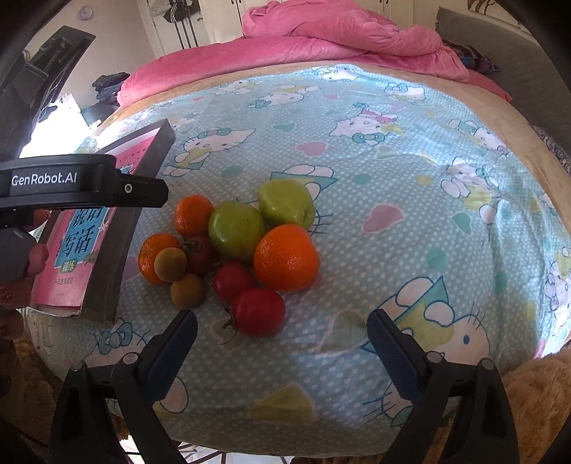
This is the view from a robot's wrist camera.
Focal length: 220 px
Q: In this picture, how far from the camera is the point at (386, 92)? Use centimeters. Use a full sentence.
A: In camera coordinates, the point at (386, 92) has a depth of 31.1 cm.
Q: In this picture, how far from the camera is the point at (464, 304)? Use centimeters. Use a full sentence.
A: In camera coordinates, the point at (464, 304) has a depth of 11.2 cm.
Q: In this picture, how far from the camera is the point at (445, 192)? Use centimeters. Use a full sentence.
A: In camera coordinates, the point at (445, 192) has a depth of 16.4 cm.
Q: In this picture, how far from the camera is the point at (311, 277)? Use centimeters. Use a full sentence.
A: In camera coordinates, the point at (311, 277) has a depth of 13.2 cm.
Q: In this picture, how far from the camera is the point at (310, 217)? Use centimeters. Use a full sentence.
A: In camera coordinates, the point at (310, 217) has a depth of 15.7 cm.
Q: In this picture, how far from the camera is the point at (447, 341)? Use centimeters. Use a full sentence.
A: In camera coordinates, the point at (447, 341) has a depth of 10.3 cm.
